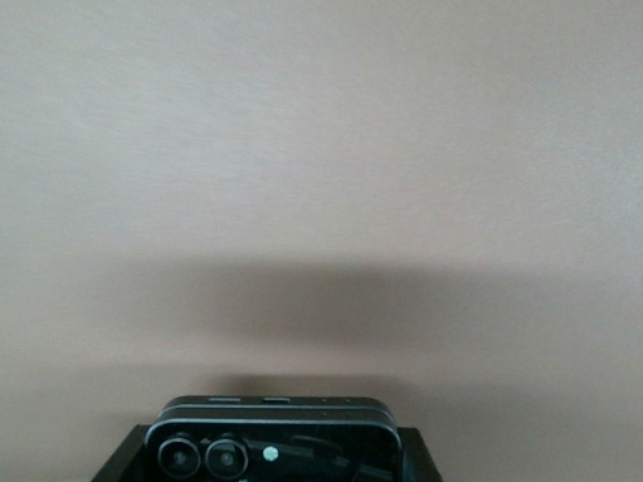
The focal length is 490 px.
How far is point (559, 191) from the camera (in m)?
0.187
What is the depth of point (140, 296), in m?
0.186
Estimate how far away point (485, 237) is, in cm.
18.8
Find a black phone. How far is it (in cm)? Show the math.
Location: (257, 476)
Endpoints: (147, 476), (400, 476)
Span in pixels = 400 − 147 = 253 px
Real span ≈ 6.9 cm
Depth = focal length × real span ÷ span in pixels = 490 × 6.9 ÷ 253 = 13.4 cm
